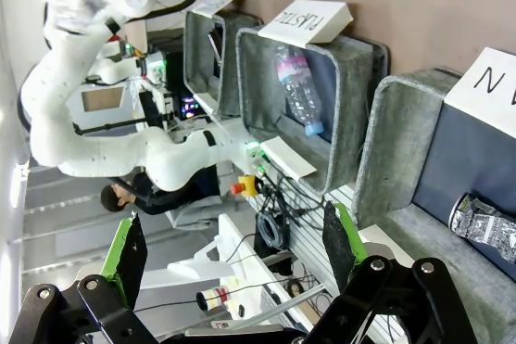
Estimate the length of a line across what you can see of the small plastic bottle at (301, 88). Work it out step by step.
Actual size ≈ 5.3 cm
Opposite edges: (286, 94), (313, 84)
Apparent size = √((313 − 286)² + (94 − 84)²) = 29 px
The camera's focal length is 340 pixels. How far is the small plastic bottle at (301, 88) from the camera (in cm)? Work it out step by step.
Depth = focal length × actual size ÷ apparent size = 340 × 5.3 ÷ 29 = 62.1 cm
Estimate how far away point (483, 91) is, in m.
0.239
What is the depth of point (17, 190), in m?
4.076
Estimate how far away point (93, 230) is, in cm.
363.3
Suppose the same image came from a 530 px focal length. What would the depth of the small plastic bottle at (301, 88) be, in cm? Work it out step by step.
Depth = focal length × actual size ÷ apparent size = 530 × 5.3 ÷ 29 = 96.9 cm
